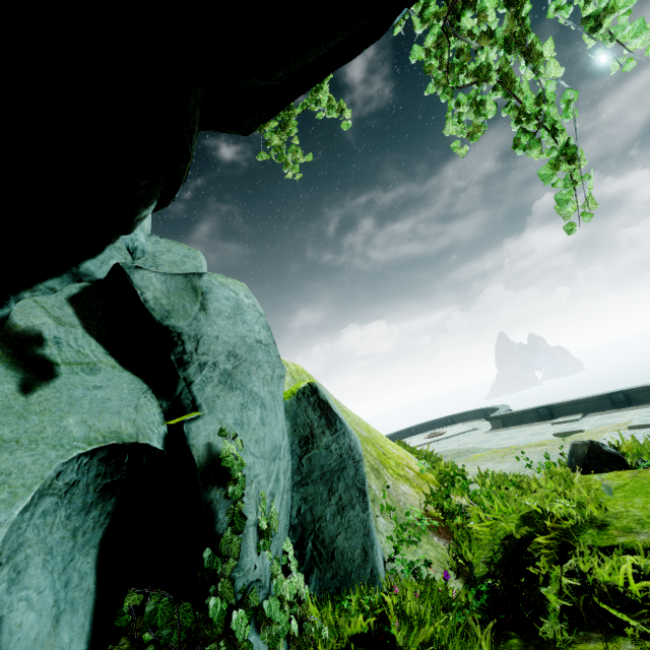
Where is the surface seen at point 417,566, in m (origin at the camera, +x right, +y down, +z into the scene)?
(1.23, 3.19, 4.30)

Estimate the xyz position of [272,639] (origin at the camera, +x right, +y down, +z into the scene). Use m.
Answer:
(-0.46, 2.74, 2.83)

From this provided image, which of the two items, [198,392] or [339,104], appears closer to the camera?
[198,392]

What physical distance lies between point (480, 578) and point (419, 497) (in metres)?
2.17

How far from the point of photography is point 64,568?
90.0 inches

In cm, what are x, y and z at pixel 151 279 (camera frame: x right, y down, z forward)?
(-197, -51, 370)

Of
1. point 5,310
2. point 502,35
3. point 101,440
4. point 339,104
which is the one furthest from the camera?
point 339,104

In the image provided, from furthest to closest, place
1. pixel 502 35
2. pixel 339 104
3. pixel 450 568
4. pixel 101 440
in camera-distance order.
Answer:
pixel 450 568, pixel 339 104, pixel 502 35, pixel 101 440

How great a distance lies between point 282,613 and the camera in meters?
3.02

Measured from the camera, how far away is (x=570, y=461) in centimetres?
548

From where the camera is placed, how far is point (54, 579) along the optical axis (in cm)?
221

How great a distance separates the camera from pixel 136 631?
229cm

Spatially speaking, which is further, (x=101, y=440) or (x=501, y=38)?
(x=501, y=38)

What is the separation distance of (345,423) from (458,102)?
4233 millimetres

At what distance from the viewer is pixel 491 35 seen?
10.4 ft

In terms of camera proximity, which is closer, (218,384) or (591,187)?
(591,187)

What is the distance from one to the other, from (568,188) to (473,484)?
7.65 meters

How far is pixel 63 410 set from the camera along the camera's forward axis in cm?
253

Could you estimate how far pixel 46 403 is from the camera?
2.48 metres

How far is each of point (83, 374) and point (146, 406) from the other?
0.59 m

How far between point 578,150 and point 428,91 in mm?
1818

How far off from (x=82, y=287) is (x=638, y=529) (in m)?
6.26

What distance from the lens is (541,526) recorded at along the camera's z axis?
3.73 metres
